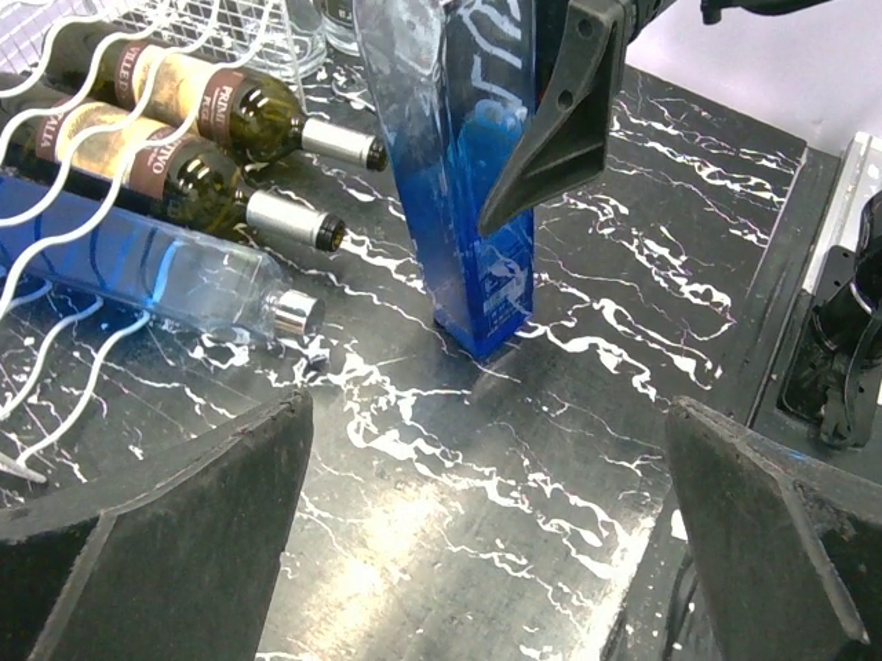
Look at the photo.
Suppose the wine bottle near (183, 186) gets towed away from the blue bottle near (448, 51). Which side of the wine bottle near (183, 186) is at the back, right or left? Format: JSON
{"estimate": "right"}
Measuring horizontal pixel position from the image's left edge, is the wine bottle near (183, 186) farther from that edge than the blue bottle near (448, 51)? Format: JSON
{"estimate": "no"}
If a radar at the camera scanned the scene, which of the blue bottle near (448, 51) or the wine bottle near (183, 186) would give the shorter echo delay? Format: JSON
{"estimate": "the blue bottle"}
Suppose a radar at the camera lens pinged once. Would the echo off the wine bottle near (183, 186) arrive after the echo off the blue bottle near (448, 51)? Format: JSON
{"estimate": "yes"}
